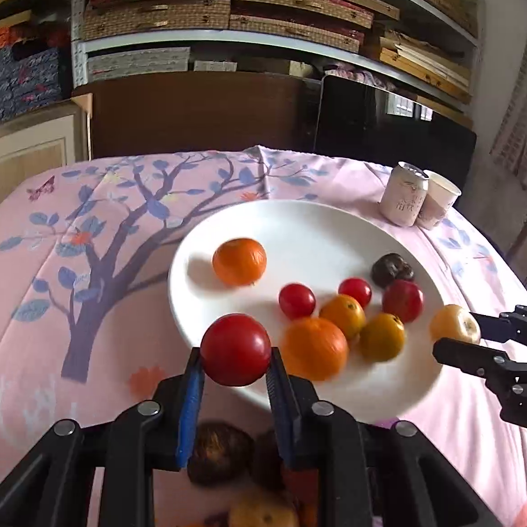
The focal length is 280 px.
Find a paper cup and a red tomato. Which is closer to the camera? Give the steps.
Paper cup: at (442, 193), depth ≈ 32.0 cm
Red tomato: at (236, 344), depth ≈ 10.5 cm
Compare the depths: 10.5 < 32.0
Answer: red tomato
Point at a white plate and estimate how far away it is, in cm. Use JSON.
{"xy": [317, 246], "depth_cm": 29.9}
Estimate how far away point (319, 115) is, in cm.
85.7
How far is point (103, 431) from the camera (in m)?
0.069
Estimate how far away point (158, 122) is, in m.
0.879
